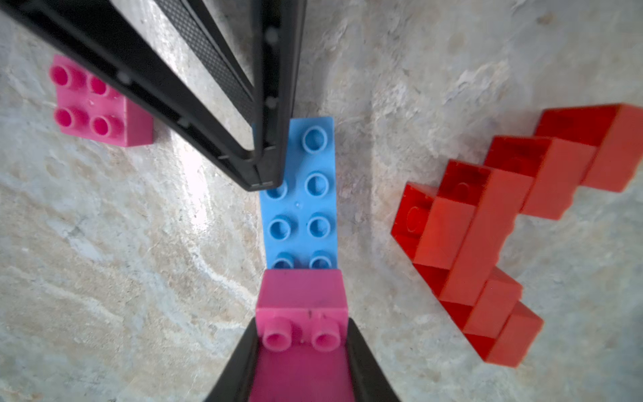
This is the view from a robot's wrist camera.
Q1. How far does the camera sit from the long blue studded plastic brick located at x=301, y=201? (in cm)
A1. Roughly 9.2 centimetres.

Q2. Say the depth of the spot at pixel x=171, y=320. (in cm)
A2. It's about 16.0 centimetres away.

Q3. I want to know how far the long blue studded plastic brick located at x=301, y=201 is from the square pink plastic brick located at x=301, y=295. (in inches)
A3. About 1.3 inches.

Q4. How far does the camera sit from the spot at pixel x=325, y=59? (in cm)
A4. Maybe 11.2 centimetres.

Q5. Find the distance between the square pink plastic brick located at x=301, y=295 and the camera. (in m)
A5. Looks like 0.084 metres.

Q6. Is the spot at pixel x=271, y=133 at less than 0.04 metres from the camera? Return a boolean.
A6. False

